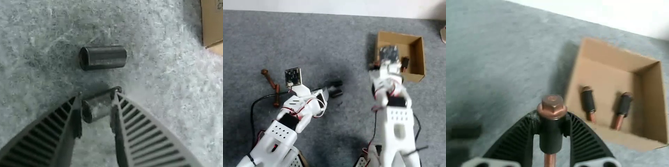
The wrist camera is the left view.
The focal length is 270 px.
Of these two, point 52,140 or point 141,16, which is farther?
point 141,16

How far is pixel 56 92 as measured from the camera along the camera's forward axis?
193 mm

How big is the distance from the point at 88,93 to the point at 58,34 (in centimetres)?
5.1

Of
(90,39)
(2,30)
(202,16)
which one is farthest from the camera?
(202,16)

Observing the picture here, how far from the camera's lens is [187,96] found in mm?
256

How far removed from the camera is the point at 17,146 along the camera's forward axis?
3.80 inches

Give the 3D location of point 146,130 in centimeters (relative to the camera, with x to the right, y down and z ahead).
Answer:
(1.3, 1.7, 10.3)

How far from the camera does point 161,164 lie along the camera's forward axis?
0.087 meters

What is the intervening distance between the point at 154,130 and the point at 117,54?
0.376ft

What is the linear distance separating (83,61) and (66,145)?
0.344 ft

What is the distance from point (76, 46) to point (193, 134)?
129 mm

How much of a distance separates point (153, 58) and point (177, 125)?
6.2 centimetres

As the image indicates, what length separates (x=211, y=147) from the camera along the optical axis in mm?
255

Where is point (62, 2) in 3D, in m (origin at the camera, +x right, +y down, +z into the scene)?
(-0.039, -0.065, 0.213)

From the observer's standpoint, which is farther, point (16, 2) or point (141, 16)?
point (141, 16)

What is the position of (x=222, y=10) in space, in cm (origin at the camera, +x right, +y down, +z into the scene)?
(11.0, -7.3, 27.2)

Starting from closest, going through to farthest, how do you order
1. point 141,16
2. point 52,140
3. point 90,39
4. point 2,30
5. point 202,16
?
point 52,140 → point 2,30 → point 90,39 → point 141,16 → point 202,16

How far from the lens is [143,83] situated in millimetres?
235

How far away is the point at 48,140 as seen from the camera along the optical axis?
0.101m

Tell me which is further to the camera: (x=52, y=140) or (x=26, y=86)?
(x=26, y=86)

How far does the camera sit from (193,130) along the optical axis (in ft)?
0.821

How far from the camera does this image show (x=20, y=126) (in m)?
0.176
